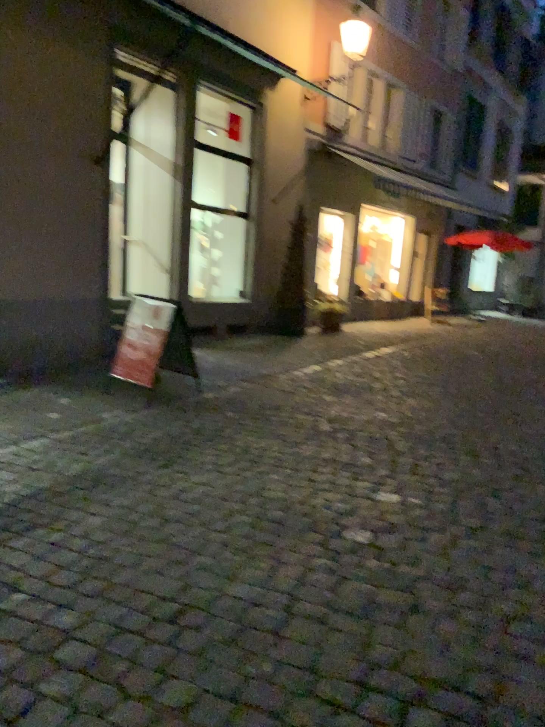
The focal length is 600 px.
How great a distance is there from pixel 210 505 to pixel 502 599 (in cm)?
162

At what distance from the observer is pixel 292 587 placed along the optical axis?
2520 mm

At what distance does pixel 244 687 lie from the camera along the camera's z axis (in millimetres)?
1934

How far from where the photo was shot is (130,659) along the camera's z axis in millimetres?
2086

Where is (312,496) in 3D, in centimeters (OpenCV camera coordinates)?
(24, 83, 353)

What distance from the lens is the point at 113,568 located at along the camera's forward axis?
2.72m

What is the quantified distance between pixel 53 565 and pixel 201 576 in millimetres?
706

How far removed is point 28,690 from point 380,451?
2.91m

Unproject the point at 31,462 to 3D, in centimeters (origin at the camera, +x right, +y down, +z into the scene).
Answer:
(-165, 74, 415)

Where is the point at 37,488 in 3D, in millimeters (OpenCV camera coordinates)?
(-1440, 816, 3703)

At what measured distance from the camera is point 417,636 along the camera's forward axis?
217 centimetres

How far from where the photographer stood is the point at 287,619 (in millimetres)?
2295

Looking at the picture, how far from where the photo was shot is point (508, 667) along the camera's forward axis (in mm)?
1994

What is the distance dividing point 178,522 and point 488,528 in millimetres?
1597

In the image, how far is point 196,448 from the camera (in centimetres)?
443

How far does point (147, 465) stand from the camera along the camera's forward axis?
161 inches

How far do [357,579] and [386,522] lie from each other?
0.63 metres
